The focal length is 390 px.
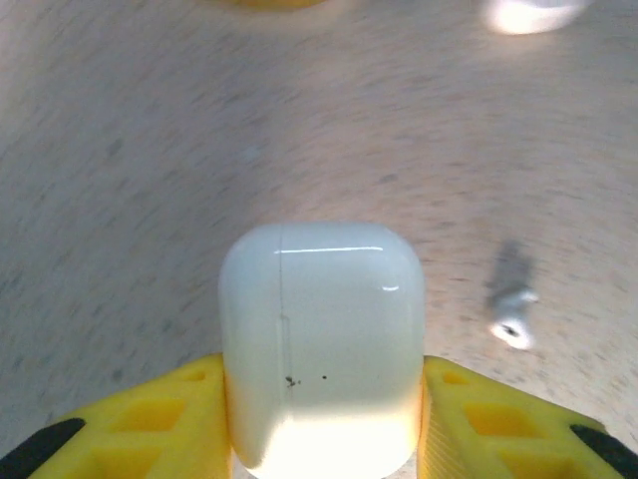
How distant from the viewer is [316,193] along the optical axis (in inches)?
7.68

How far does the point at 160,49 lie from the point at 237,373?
19.2cm

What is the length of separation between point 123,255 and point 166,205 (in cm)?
3.0

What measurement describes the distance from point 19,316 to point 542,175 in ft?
0.880

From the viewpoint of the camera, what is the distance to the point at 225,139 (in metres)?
0.196

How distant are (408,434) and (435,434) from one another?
0.012 m

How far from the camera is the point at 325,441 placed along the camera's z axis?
0.080 m

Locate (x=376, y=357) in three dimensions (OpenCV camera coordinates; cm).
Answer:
(1.1, 2.3, 7.7)

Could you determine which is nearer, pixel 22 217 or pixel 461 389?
pixel 461 389

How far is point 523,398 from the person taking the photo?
0.068 m

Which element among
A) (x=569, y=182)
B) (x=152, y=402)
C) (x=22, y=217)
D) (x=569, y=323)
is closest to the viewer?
(x=152, y=402)

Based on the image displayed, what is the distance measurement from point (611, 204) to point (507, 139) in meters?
0.070

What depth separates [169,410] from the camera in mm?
69

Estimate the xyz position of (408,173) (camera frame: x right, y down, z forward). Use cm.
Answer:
(4.7, -3.5, 20.6)

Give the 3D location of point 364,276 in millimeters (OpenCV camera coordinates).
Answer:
(9, 7, 77)

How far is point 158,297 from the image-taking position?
170 mm

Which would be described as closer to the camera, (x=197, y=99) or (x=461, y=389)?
(x=461, y=389)

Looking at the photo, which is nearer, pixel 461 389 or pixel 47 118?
pixel 461 389

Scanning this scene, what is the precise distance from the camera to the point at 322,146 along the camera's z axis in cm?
20.3

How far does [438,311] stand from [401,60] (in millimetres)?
145

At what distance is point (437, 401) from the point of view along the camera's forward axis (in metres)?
0.068

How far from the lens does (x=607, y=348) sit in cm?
19.6

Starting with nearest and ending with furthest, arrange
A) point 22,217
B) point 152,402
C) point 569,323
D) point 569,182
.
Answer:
1. point 152,402
2. point 22,217
3. point 569,323
4. point 569,182
